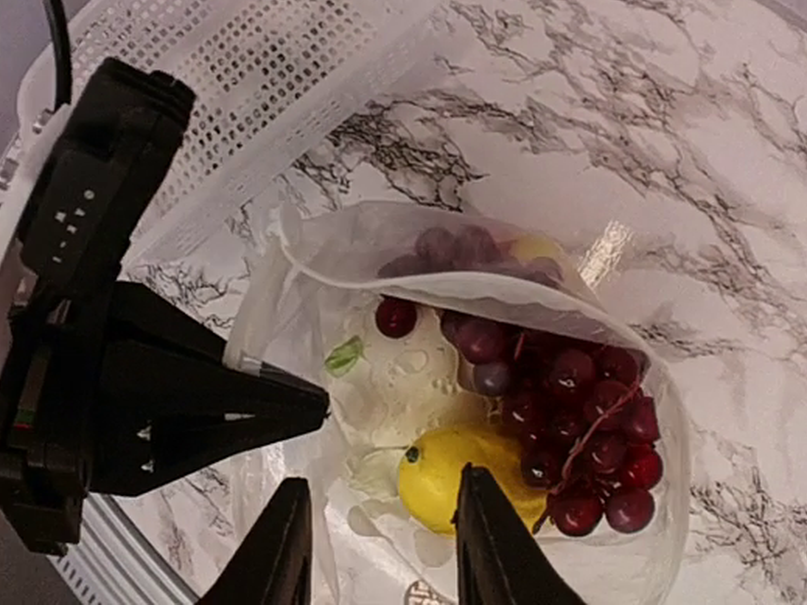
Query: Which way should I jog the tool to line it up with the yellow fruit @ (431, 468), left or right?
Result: Right
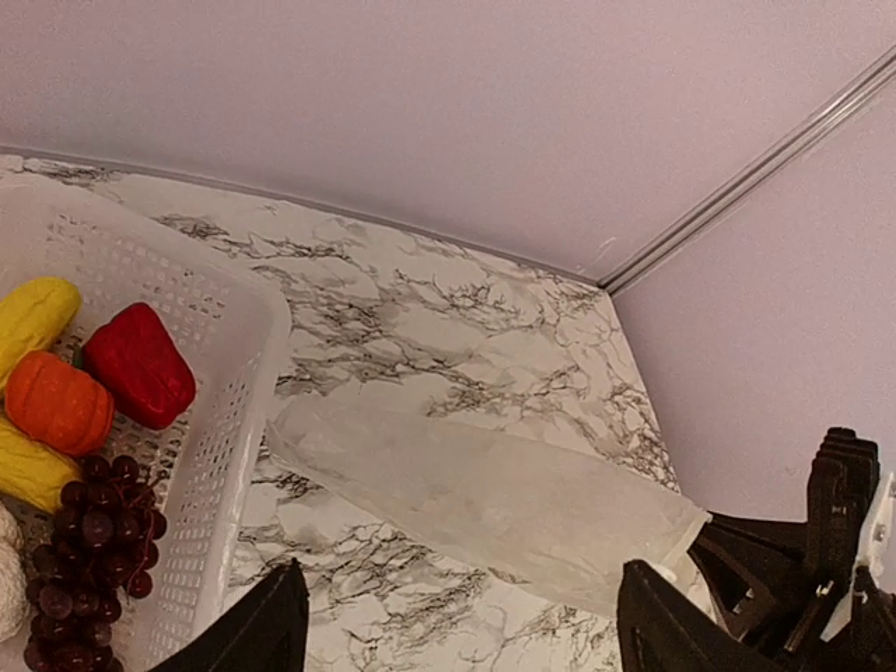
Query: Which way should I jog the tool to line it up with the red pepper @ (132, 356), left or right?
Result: Left
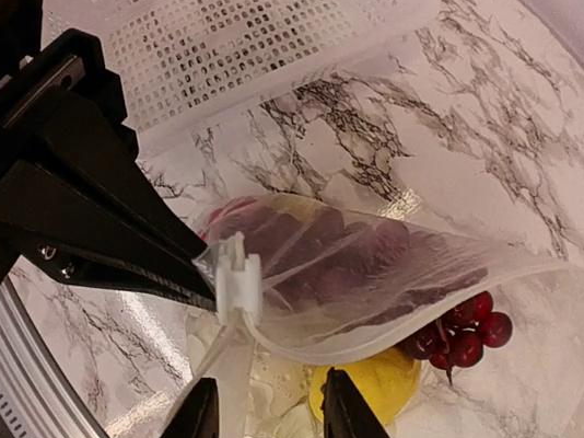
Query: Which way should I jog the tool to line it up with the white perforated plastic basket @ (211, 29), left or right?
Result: Left
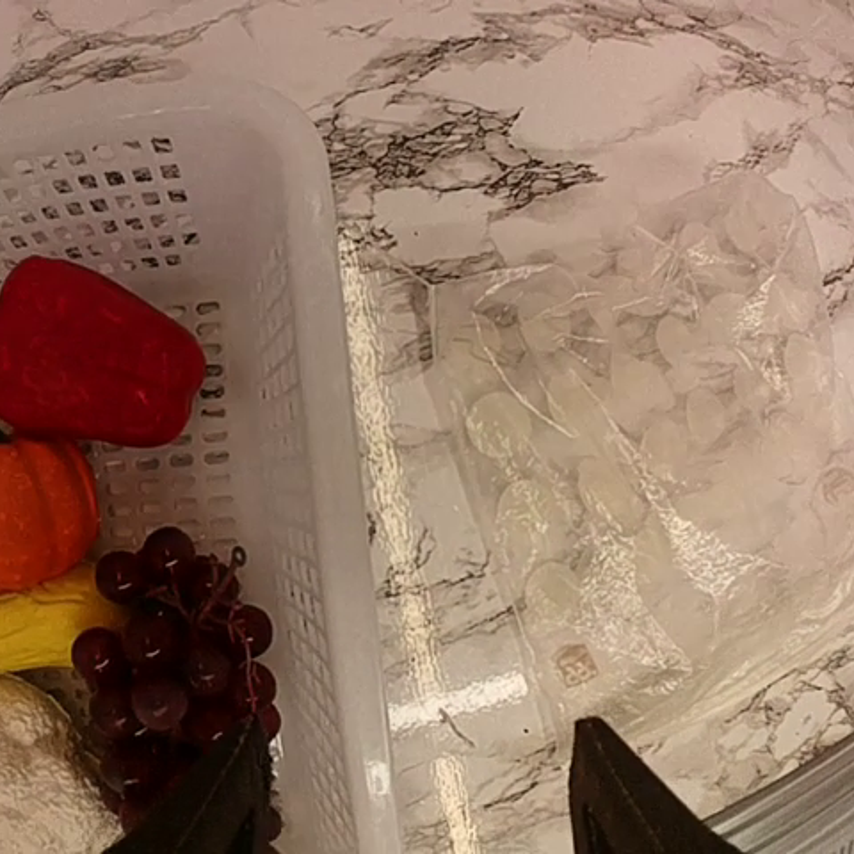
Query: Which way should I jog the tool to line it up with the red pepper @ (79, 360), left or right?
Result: Left
